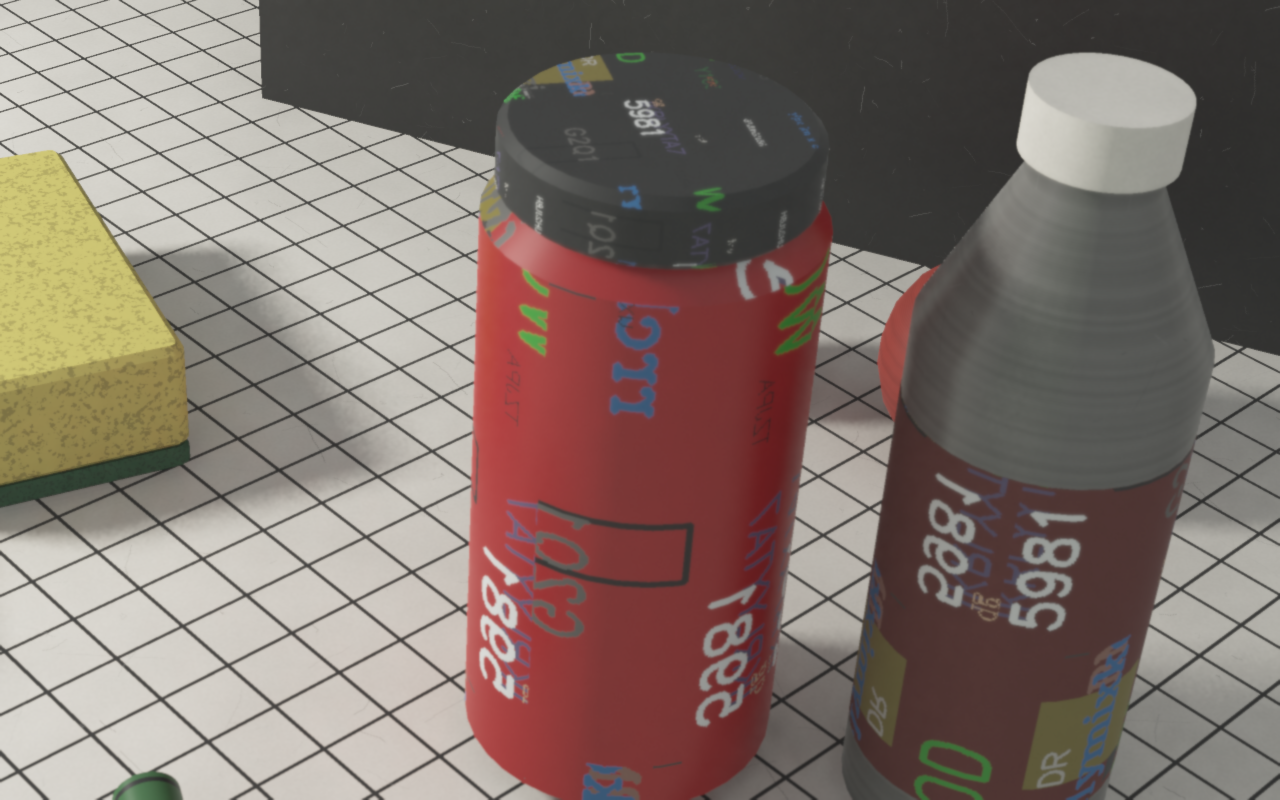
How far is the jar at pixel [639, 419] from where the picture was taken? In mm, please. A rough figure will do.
~413 millimeters.
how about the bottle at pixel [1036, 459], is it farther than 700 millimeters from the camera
Nope.
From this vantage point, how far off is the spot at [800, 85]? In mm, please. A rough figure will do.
~664 millimeters.
